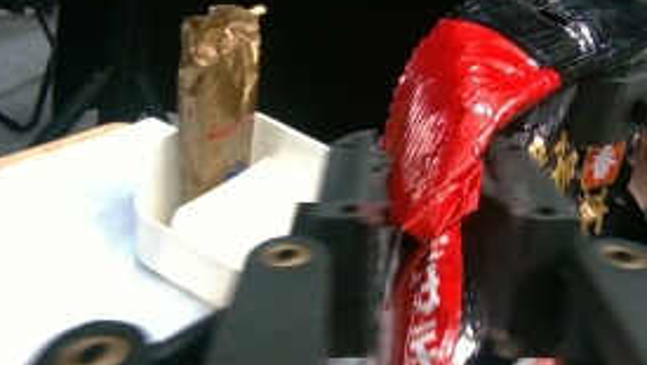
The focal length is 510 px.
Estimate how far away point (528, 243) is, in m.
0.075
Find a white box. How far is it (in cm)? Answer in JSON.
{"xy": [198, 236], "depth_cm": 35.5}
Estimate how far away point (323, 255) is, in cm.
7.5
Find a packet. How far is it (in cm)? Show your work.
Pixel: (222, 38)
Endpoints: (213, 186), (224, 5)
Size in pixels = sqrt((224 - 213)^2 + (186 - 5)^2) = 181 px
True size: about 13.4 cm
Distance from the camera = focal length * true size / size in pixels = 510 * 13.4 / 181 = 37.8 cm
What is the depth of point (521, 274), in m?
0.076
